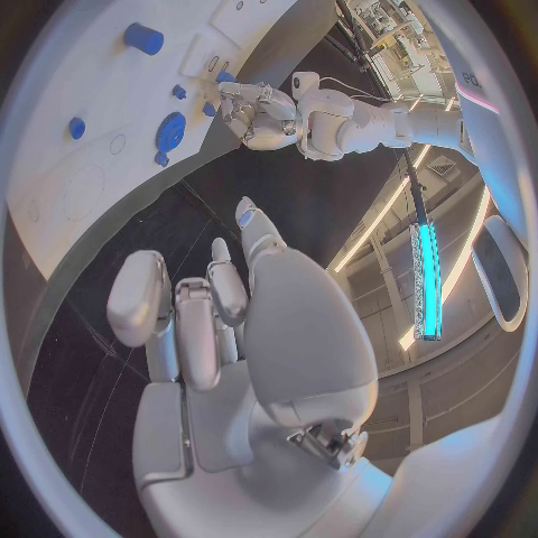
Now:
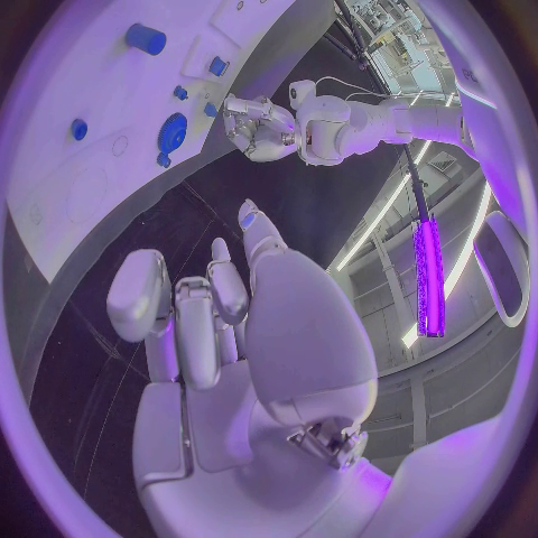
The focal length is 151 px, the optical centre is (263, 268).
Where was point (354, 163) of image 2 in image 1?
[354, 163]
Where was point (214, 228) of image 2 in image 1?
[212, 227]
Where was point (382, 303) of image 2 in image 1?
[380, 305]
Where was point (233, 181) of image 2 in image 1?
[232, 180]
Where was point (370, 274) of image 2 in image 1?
[368, 276]
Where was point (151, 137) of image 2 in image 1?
[149, 136]
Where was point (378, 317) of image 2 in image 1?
[375, 320]
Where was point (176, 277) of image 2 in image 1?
[174, 276]
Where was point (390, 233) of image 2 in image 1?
[388, 236]
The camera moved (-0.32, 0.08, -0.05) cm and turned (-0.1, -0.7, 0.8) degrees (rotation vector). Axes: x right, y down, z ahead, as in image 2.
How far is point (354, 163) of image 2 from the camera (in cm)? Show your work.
In image 1: (354, 163)
Lens distortion: too large to triangulate
Depth ≈ 95.6 cm
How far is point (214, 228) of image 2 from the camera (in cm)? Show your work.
In image 1: (212, 227)
Lens distortion: too large to triangulate
Depth ≈ 98.9 cm
